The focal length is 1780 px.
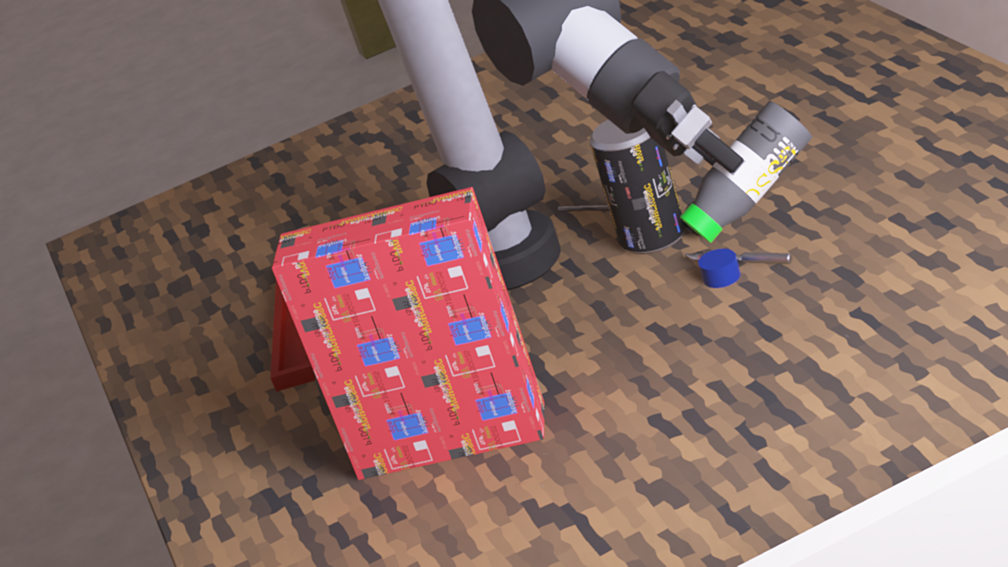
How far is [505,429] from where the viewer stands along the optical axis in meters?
1.492

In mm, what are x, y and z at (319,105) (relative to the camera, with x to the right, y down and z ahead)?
(-421, -405, 4070)

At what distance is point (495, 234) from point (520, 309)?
0.079 m

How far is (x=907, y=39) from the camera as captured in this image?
1934 millimetres

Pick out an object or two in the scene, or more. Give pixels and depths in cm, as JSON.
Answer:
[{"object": "can", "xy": [637, 189], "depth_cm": 166.5}]

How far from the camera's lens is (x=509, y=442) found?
1.499 m

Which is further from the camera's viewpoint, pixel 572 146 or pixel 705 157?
pixel 572 146

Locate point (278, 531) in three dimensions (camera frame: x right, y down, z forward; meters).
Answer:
(-0.189, 0.207, 1.494)

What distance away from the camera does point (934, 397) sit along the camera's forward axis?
139.8 cm

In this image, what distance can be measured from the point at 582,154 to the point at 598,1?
0.575 m

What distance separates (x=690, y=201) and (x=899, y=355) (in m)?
0.368

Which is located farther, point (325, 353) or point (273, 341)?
point (273, 341)

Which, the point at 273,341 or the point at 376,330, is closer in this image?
the point at 376,330

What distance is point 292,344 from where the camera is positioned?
174.5 cm

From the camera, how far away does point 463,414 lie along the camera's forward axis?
4.873 feet

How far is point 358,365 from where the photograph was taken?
1.461 meters

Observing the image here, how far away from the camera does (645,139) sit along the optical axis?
1645 mm

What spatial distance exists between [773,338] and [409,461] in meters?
0.329
